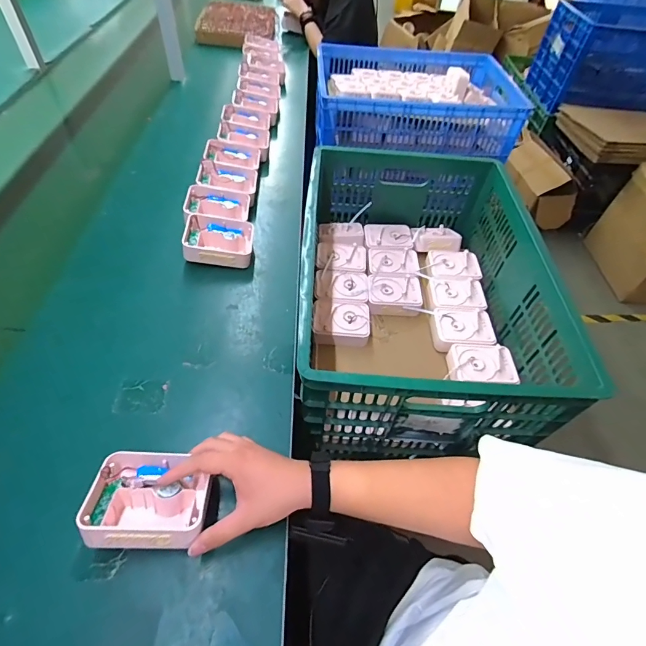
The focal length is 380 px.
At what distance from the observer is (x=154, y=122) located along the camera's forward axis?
3.598ft

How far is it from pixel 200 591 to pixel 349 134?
1207 millimetres

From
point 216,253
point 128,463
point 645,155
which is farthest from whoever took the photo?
point 645,155

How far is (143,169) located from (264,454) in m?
0.774

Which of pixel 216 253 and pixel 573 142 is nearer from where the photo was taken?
pixel 216 253

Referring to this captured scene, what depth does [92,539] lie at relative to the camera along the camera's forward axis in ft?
1.322

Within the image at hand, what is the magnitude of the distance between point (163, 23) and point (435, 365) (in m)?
1.227

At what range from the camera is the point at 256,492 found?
0.446 m

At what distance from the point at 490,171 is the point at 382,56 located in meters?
0.819

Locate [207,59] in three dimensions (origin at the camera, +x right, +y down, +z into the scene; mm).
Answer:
(-417, -946, 1377)

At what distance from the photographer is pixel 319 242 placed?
98.9cm

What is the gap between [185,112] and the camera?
1.132m

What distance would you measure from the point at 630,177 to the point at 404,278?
152.8 cm

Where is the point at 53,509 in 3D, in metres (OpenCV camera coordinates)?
(-0.328, 0.227, 0.466)

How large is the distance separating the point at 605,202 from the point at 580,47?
0.745 meters

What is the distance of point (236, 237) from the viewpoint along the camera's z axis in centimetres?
75.6

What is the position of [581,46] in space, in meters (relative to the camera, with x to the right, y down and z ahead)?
(1.222, -1.306, 1.807)

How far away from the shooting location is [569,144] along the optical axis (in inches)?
73.69

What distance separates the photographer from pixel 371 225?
1.047m

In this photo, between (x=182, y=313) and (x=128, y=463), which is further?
(x=182, y=313)

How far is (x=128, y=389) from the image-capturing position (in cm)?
57.6

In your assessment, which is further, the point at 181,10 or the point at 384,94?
the point at 181,10

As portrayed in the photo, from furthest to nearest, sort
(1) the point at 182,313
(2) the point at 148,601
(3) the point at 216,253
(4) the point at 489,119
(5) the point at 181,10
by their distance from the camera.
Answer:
(5) the point at 181,10
(4) the point at 489,119
(3) the point at 216,253
(1) the point at 182,313
(2) the point at 148,601
